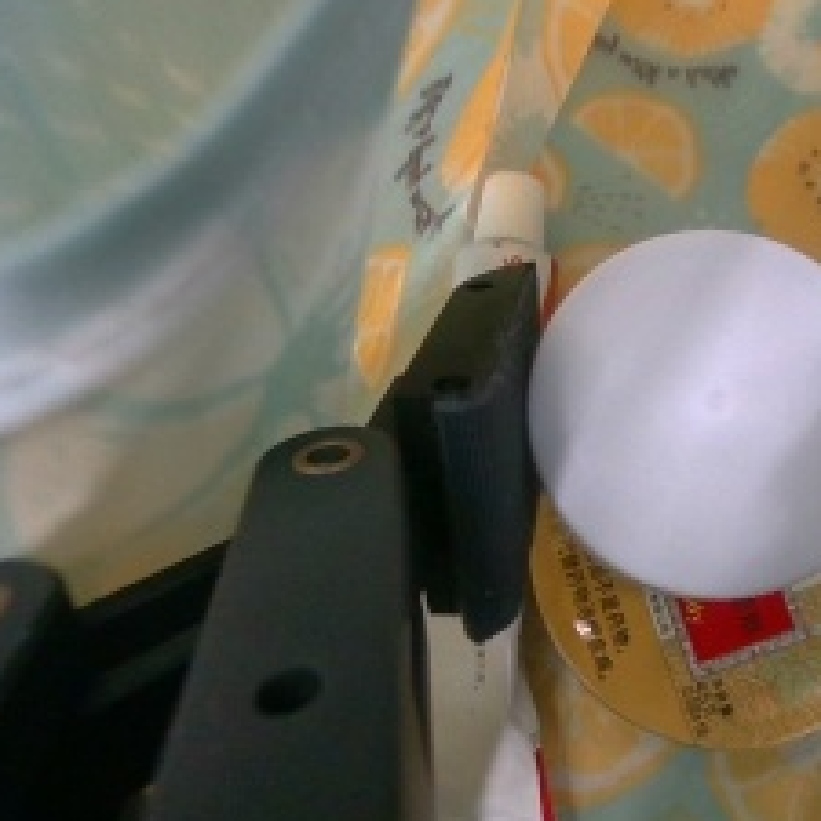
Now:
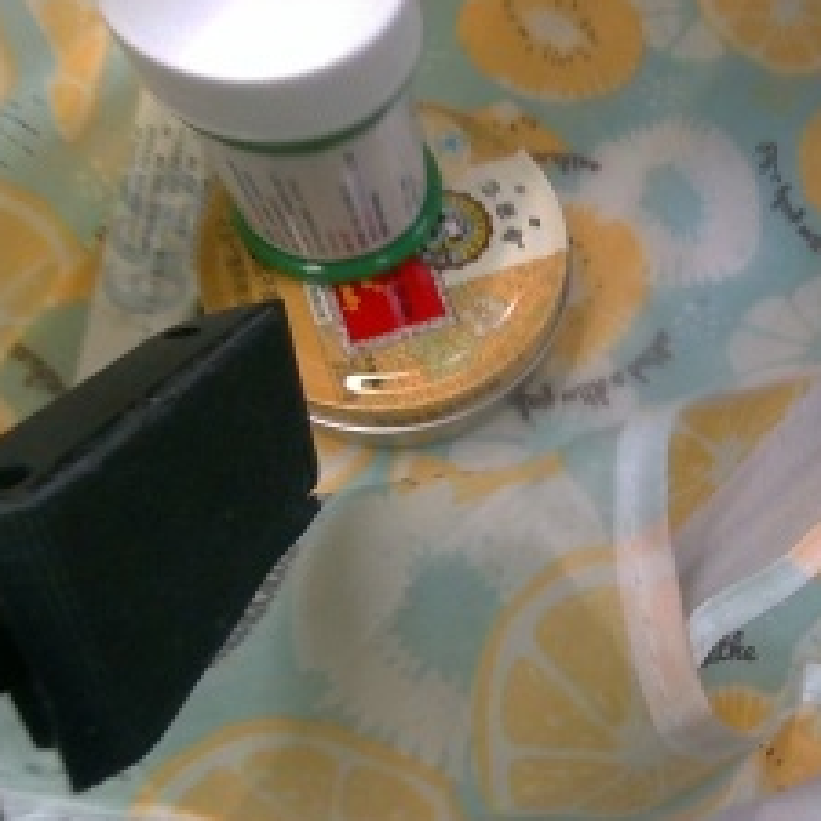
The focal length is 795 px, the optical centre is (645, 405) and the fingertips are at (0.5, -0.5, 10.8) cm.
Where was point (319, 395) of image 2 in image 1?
[671, 730]
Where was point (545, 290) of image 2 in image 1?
out of view
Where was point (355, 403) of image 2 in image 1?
[709, 738]
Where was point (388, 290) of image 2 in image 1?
[735, 602]
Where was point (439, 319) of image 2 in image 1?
[789, 634]
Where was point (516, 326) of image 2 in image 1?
out of view
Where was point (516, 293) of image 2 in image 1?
out of view
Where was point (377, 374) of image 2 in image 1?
[728, 701]
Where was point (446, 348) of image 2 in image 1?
[799, 671]
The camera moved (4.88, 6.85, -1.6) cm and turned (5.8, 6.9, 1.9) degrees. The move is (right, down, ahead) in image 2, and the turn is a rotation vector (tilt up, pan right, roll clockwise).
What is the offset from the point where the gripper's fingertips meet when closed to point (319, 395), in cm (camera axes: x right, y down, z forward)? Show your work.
Same point in image 1: (671, 730)
Lens distortion: small
Corrected for the turn = (671, 730) rotated by (-5.8, -6.9, -1.9) degrees = (587, 830)
Disparity in y = 830 - 395 = 435 px
Pixels from centre = 830 - 405 = 425 px
Depth = (focal length × move down - pixels from centre × move ahead) / disparity = (795 × 6.85 - 425 × (-1.6)) / 435 = (5445.75 - (-680)) / 435 = 6125.75 / 435 = 14.1 cm
Right of the camera = (x - centre x) × depth / focal length = (319 - 645) × 14.1 / 795 = -5.8 cm
Down from the camera = (y - centre y) × depth / focal length = (395 - 405) × 14.1 / 795 = -0.2 cm
From the fingertips = (right, down, depth) - fingertips = (-5.8, -0.2, 14.1) - (0.5, -0.5, 10.8) = (-6.3, 0.3, 3.3) cm
Would the fingertips close on that exact spot? no
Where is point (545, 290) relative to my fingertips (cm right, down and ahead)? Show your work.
Same point in image 1: out of view, so can't triangulate
Depth ≈ 15.4 cm
Right of the camera = (x - centre x) × depth / focal length = (545 - 645) × 15.4 / 795 = -1.9 cm
Down from the camera = (y - centre y) × depth / focal length = (290 - 405) × 15.4 / 795 = -2.2 cm
From the fingertips = (right, down, depth) - fingertips = (-1.9, -2.2, 15.4) - (0.5, -0.5, 10.8) = (-2.4, -1.7, 4.6) cm
Would the fingertips close on that exact spot? no
